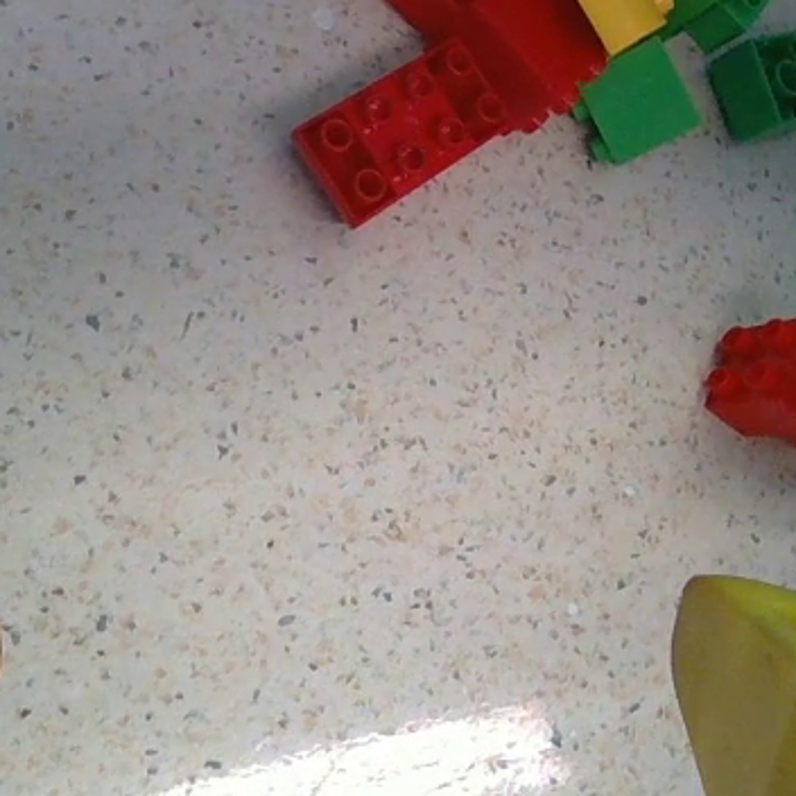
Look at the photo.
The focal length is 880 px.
- How big is the gap between the gripper tips and the red lego at (790, 383)? [mm]
- 226 mm.
